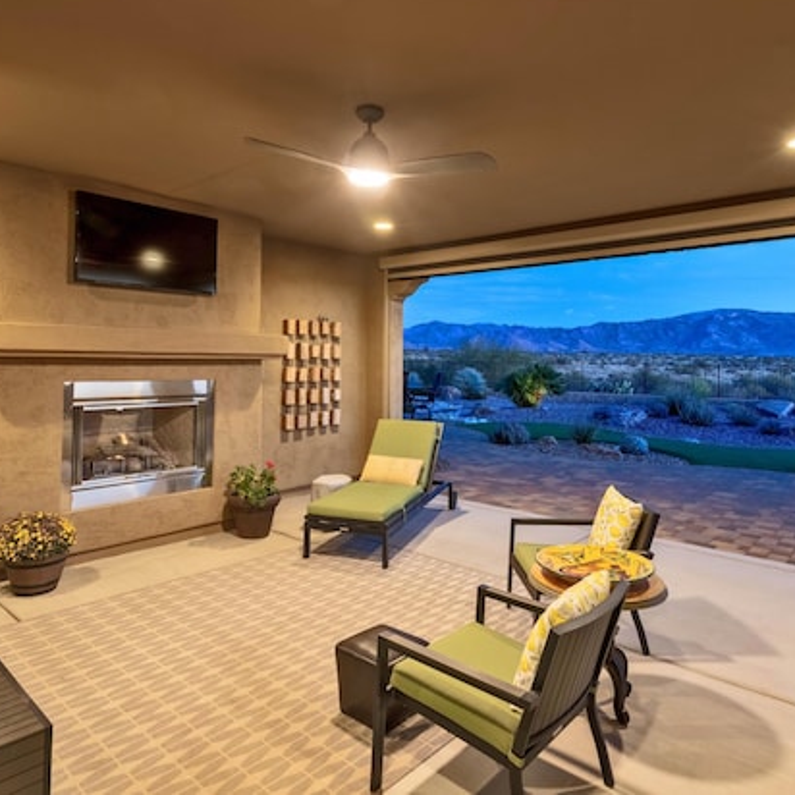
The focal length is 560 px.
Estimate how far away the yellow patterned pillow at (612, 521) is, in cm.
294.7
